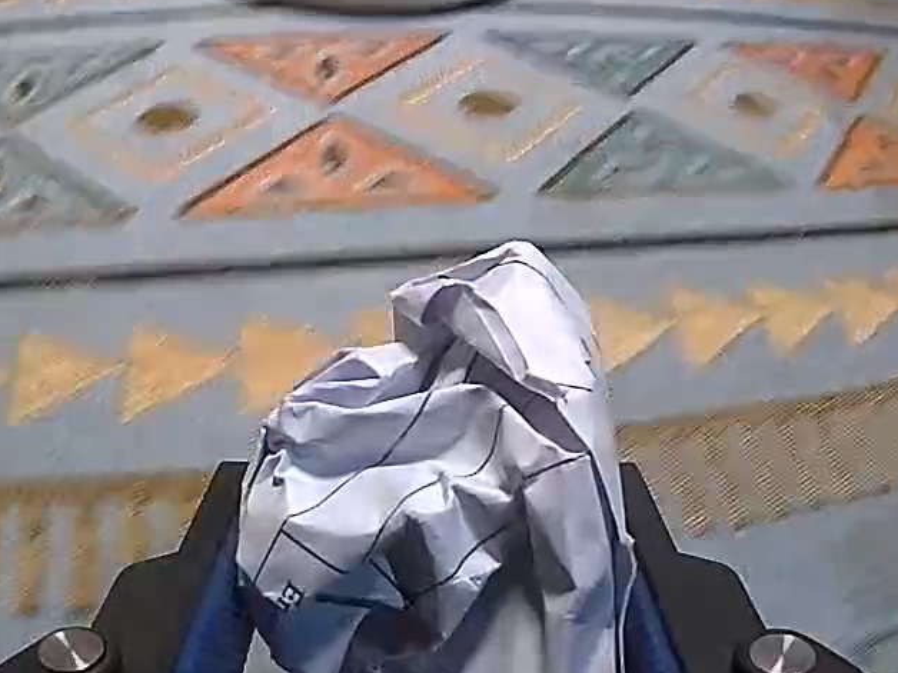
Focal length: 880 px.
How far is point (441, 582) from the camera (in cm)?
8.7
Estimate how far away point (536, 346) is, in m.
0.101
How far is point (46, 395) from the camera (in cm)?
18.4
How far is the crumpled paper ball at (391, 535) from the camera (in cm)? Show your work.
Actual span: about 4.3 cm
Edges: (237, 549), (624, 514)
Span in the image = sqrt((624 - 237)^2 + (549 - 514)^2) = 389 px
Distance = focal length * actual span / span in the image = 880 * 4.3 / 389 = 9.7 cm
